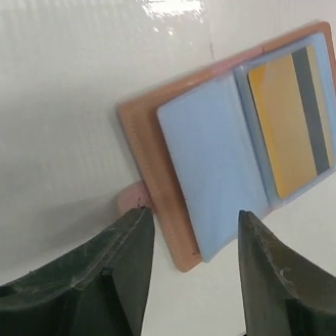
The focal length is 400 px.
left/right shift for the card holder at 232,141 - 2 cm right
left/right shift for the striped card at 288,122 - 6 cm right
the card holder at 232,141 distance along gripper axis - 8 cm
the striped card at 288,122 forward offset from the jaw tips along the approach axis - 10 cm
